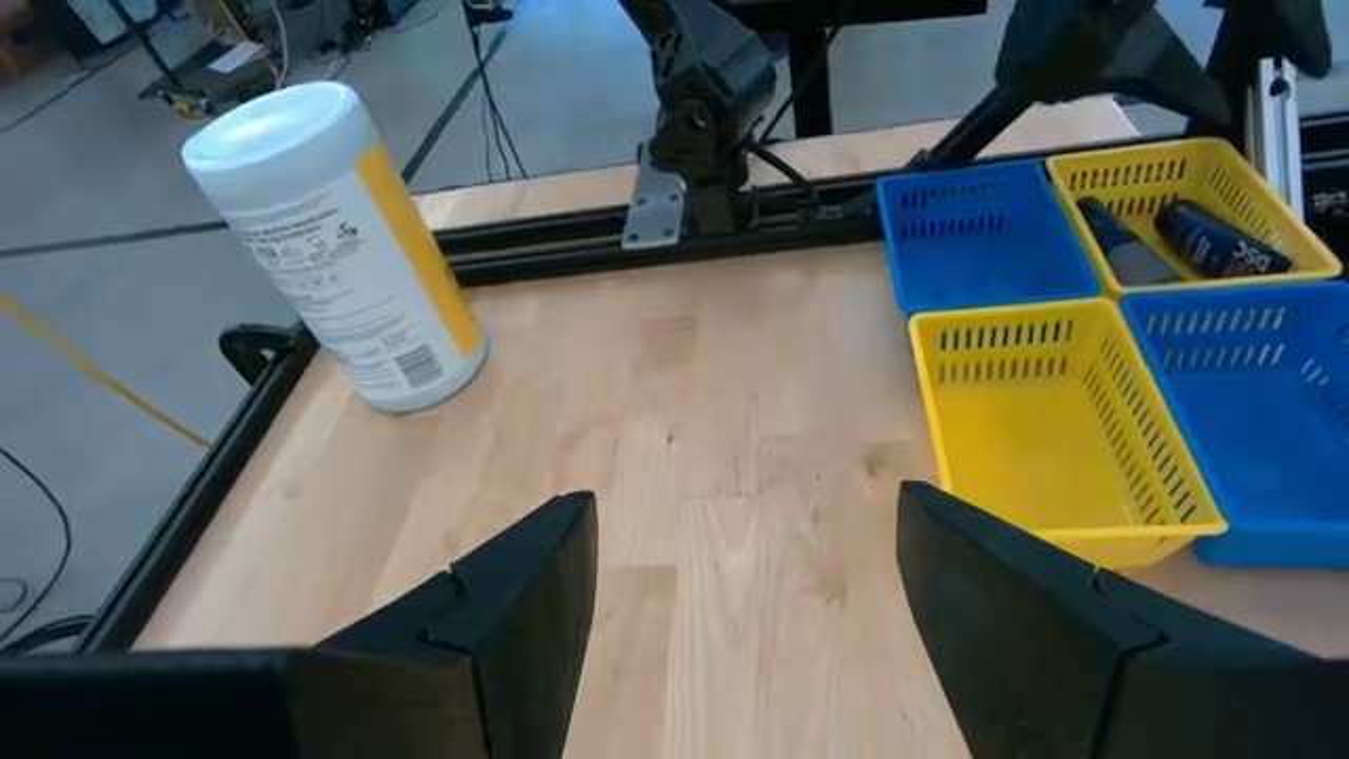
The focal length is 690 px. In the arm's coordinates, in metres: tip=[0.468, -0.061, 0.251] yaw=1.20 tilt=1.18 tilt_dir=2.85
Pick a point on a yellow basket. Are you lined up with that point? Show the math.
Yellow basket: pixel (1057, 435)
Where the gripper would land, going straight down: below the picture
Offset right in the picture ≈ 0.168 m
Offset up in the picture ≈ 0.202 m
Picture right, in the arm's axes = (cos(yaw), sin(yaw)) = (cos(1.20), sin(1.20)) = (0.362, 0.932)
Picture up, in the arm's axes = (-sin(yaw), cos(yaw)) = (-0.932, 0.362)
Move = offset right · picture right + offset up · picture up = 0.168 · (0.362, 0.932) + 0.202 · (-0.932, 0.362) = (-0.127, 0.230) m
New position = tip + move = (0.468, -0.061) + (-0.127, 0.230) = (0.341, 0.169) m
Distance to move = √((-0.127)² + 0.230²) = 0.263 m
Lined up (within 0.02 m)? 0.263 ≥ 0.02, so no
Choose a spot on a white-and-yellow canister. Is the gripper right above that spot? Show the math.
White-and-yellow canister: pixel (287, 161)
Where the gripper would land, going straight down: below the picture
Offset right in the picture ≈ -0.240 m
Offset up in the picture ≈ 0.293 m
Picture right, in the arm's axes = (cos(yaw), sin(yaw)) = (cos(1.20), sin(1.20)) = (0.362, 0.932)
Picture up, in the arm's axes = (-sin(yaw), cos(yaw)) = (-0.932, 0.362)
Move = offset right · picture right + offset up · picture up = -0.240 · (0.362, 0.932) + 0.293 · (-0.932, 0.362) = (-0.360, -0.118) m
New position = tip + move = (0.468, -0.061) + (-0.360, -0.118) = (0.108, -0.179) m
Distance to move = √((-0.360)² + (-0.118)²) = 0.379 m
Lined up (within 0.02 m)? 0.379 ≥ 0.02, so no
